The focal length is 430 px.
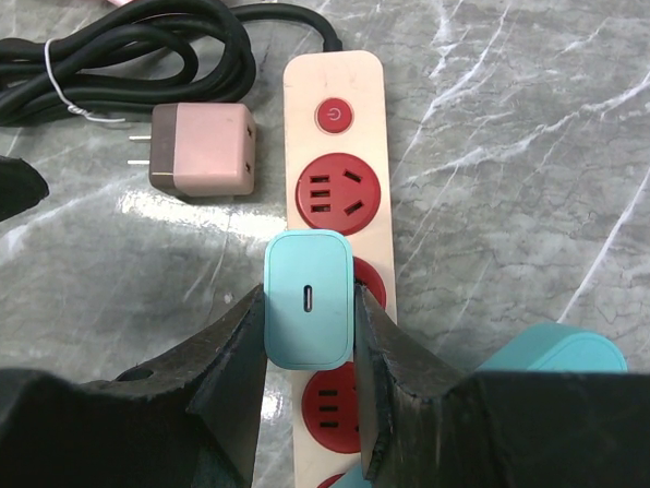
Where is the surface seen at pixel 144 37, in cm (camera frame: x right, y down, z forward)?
(-8.0, -9.1, 18.9)

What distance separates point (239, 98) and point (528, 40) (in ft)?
0.492

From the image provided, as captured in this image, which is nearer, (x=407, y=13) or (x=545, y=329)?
(x=545, y=329)

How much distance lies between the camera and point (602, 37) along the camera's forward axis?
0.215 metres

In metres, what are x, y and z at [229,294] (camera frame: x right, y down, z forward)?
(-0.048, 0.025, 0.215)

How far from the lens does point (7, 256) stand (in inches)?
8.89

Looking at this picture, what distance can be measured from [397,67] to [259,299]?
0.499ft

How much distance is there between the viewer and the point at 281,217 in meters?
0.217

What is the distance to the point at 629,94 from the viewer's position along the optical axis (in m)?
0.211

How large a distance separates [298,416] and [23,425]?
0.155m

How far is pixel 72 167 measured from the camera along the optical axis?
228 mm

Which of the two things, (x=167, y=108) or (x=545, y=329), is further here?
(x=167, y=108)

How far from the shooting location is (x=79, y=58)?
197 mm

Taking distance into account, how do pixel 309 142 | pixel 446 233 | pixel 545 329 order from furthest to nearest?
1. pixel 446 233
2. pixel 309 142
3. pixel 545 329

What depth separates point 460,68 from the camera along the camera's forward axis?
219 mm

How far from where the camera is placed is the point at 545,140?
0.695ft

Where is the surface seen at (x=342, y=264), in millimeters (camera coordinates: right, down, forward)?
(5, 6, 131)

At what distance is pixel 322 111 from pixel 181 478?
0.156m

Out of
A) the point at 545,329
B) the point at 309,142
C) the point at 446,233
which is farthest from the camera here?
the point at 446,233

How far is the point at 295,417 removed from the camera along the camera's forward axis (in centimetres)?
18.1

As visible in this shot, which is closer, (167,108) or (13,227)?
(167,108)

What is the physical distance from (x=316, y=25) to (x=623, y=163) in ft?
0.548

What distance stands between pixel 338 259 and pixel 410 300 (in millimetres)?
88
